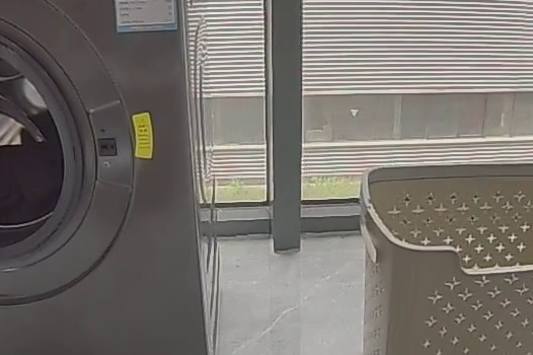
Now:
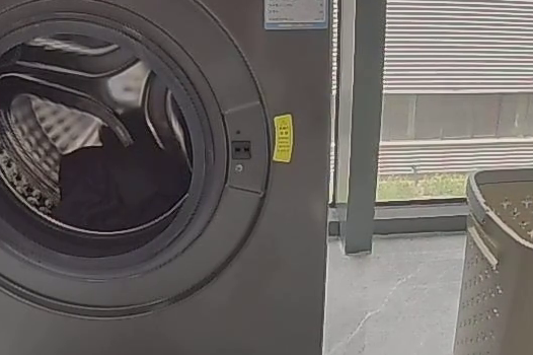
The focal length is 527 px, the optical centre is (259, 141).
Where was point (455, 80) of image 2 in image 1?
[384, 78]
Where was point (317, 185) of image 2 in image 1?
[182, 181]
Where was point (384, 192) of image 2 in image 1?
[314, 190]
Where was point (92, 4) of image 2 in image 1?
out of view
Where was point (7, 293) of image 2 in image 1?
out of view
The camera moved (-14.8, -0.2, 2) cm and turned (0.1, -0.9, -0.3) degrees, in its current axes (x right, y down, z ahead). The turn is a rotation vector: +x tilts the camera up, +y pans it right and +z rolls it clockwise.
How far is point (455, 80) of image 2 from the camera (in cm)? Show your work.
In image 1: (384, 78)
Lens distortion: too large to triangulate
Depth ≈ 118.7 cm
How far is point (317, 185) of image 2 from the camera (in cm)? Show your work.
In image 1: (182, 181)
Lens distortion: small
Without the rotation = (182, 181) rotated by (-0.1, 0.9, 0.3) degrees = (190, 181)
Shift in x = 190 - 317 = -127 px
Pixels from centre = 190 - 259 = -69 px
Depth = (focal length × move right - pixels from centre × move ahead) / shift = (527 × (-14.8) - (-69) × 2) / (-127) = (-7799.6 - (-138)) / (-127) = -7661.6 / (-127) = 60.3 cm
